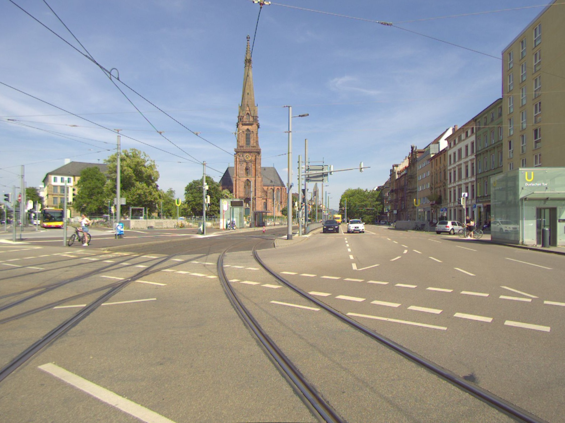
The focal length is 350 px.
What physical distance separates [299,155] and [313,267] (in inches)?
865

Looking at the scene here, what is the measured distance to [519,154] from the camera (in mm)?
41426

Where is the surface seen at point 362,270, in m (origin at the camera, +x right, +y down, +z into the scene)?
(2.18, 1.56, 9.53)

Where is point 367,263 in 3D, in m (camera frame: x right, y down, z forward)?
(2.66, 1.57, 11.01)

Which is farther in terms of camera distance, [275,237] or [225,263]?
[275,237]

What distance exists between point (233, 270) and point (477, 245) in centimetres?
1389

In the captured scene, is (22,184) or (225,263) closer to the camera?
(225,263)

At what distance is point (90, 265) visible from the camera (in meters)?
10.7

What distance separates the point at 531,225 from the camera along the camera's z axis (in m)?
19.9

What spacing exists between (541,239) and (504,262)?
31.1 ft

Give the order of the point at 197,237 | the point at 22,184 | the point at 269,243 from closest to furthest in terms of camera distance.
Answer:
the point at 269,243
the point at 197,237
the point at 22,184

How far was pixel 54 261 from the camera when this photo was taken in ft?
38.3

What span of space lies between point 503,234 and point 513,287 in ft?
54.4

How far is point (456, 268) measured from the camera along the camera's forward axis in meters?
9.77

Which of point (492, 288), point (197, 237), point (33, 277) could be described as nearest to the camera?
point (492, 288)

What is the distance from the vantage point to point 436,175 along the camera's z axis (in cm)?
7591

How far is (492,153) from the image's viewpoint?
4899 cm

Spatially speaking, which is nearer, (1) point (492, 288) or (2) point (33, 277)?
(1) point (492, 288)

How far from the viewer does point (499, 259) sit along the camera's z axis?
11.9 metres

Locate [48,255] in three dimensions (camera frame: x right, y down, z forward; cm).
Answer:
(-903, 165, 1328)

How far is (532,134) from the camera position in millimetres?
39082

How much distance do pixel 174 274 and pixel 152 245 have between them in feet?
33.2

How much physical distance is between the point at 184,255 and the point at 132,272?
13.9 feet
